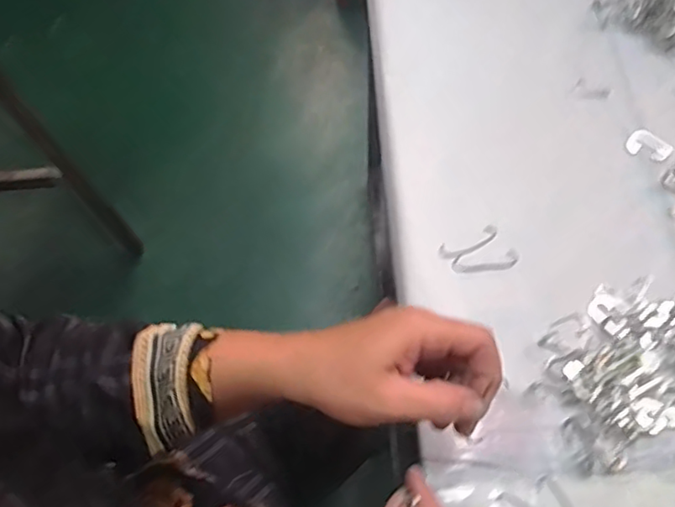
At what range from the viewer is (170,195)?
1533mm

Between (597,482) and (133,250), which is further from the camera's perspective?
(133,250)

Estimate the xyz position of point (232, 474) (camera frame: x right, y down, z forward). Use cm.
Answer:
(-9.5, 19.9, 53.3)

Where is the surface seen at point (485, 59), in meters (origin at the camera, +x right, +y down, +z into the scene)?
(0.153, -0.200, 0.610)

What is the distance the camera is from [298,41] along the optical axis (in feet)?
6.19

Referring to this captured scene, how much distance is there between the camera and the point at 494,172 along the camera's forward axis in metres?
0.55

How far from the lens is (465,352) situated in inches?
12.57

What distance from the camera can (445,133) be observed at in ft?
1.86

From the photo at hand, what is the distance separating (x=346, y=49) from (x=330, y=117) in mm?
280

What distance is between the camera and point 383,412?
308mm

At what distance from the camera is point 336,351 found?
0.32 meters

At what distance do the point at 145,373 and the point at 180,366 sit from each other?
23 millimetres

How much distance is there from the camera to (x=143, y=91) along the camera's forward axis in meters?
1.95

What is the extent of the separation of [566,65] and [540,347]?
0.992ft

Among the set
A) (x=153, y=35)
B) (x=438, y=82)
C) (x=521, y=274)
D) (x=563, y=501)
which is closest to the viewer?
(x=563, y=501)

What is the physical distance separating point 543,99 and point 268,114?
1.19m

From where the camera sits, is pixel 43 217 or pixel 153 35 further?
pixel 153 35

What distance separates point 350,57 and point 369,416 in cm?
159.7

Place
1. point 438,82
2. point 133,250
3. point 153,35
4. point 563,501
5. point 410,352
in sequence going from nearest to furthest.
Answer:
point 410,352
point 563,501
point 438,82
point 133,250
point 153,35

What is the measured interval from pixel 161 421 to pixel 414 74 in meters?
0.42

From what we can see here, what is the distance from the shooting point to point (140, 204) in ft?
4.97

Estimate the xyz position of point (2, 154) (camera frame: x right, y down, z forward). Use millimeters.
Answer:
(-1048, -308, 1849)

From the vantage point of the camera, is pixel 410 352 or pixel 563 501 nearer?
pixel 410 352
